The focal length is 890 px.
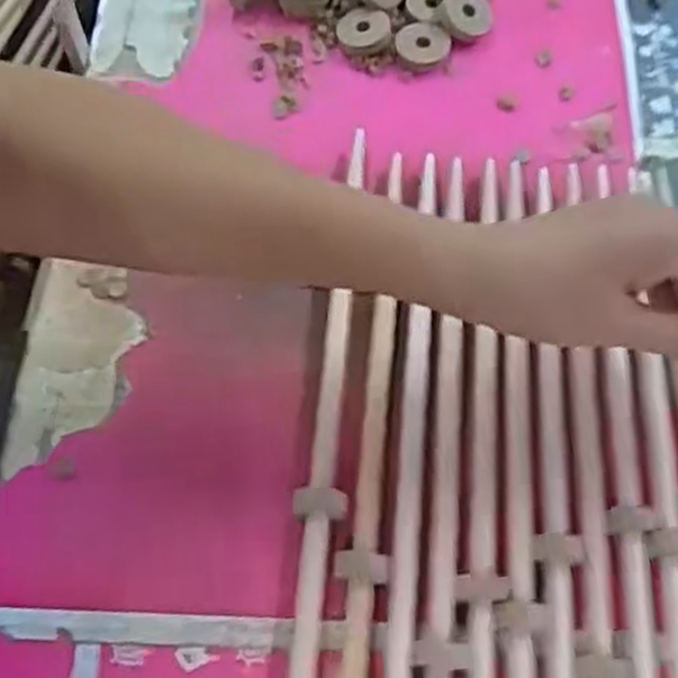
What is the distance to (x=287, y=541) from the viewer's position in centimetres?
43.9

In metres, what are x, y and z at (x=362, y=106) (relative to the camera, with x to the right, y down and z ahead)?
(0.015, -0.146, 0.554)

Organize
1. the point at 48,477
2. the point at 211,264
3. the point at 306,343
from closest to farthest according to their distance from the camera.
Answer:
1. the point at 211,264
2. the point at 48,477
3. the point at 306,343

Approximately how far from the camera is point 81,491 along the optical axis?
17.65 inches

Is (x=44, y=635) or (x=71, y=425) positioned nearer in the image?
(x=44, y=635)

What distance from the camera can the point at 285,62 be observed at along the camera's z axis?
22.53 inches

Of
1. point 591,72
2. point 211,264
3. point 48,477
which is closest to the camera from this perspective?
point 211,264

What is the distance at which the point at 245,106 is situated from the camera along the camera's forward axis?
22.02 inches

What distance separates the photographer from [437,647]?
0.405 metres

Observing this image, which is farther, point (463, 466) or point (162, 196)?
point (463, 466)

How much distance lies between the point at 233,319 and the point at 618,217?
220 millimetres

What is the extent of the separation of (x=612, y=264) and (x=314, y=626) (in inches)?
8.36

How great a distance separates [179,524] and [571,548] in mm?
190

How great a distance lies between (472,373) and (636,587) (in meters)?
0.126

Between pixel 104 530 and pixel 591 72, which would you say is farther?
pixel 591 72

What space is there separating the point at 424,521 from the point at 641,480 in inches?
4.23

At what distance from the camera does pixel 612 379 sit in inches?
17.10

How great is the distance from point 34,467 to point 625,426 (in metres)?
0.294

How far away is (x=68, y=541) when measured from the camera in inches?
17.16

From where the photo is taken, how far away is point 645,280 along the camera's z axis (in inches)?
14.90

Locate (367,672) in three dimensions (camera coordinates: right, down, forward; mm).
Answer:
(13, 153, 415)

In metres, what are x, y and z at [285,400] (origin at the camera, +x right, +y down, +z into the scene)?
(-0.029, 0.033, 0.480)

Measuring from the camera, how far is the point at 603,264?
37.4 centimetres
